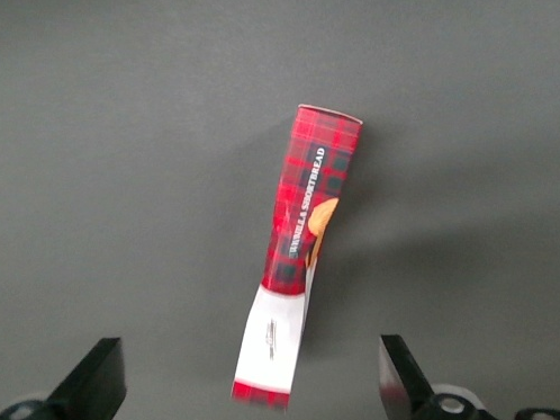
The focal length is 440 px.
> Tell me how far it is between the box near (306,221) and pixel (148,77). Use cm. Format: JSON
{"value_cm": 19.4}
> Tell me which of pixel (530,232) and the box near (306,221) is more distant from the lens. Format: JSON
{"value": "pixel (530,232)"}
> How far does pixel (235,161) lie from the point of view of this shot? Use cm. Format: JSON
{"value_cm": 37.1}
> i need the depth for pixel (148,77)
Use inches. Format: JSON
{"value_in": 14.3}
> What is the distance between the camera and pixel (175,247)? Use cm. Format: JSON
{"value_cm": 39.2}
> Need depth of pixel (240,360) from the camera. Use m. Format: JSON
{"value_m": 0.306}
